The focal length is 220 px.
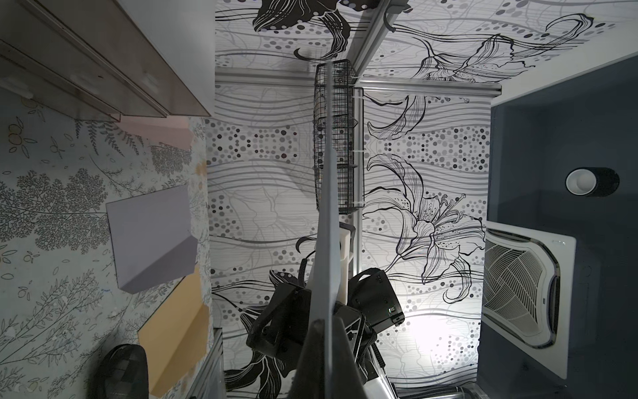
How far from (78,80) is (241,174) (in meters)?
0.527

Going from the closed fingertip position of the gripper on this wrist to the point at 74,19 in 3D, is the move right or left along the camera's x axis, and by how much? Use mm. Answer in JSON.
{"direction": "left", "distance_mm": 147}

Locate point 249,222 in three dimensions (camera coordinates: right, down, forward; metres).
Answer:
(-0.234, 0.067, 0.718)

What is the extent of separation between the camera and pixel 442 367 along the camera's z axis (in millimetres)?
832

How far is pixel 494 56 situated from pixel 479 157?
0.313 meters

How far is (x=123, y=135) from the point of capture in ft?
1.038

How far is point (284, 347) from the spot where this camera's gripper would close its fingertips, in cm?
15.4

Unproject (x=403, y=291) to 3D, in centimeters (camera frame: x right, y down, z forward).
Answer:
(28.4, 30.1, 79.4)

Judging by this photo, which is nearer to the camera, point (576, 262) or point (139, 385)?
point (139, 385)

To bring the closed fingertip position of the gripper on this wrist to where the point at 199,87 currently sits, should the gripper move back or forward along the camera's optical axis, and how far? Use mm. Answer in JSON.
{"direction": "forward", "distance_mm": 136}

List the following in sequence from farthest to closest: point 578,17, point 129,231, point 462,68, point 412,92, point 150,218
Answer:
point 412,92 → point 462,68 → point 578,17 → point 150,218 → point 129,231

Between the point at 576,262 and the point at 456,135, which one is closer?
the point at 456,135

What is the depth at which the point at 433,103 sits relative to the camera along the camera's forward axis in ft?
2.506

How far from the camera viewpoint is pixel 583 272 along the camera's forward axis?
1597 mm

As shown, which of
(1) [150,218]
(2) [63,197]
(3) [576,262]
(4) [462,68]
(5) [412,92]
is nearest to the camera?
(2) [63,197]

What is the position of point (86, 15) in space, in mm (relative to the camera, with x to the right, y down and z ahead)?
(-138, -101, 131)

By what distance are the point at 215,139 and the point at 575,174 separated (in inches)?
83.25

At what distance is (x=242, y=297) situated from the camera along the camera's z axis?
0.732 metres

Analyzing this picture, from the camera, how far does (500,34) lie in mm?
500

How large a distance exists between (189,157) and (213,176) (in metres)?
0.179

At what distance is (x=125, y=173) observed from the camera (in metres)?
0.319

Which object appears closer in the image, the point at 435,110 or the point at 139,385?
the point at 139,385

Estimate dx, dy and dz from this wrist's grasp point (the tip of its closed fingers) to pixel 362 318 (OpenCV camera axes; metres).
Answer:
(0.040, 0.060, 0.131)

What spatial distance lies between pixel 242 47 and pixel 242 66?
3.62 inches

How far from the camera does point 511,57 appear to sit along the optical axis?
1.946 feet

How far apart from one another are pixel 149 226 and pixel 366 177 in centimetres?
58.7

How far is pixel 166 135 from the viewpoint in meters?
0.423
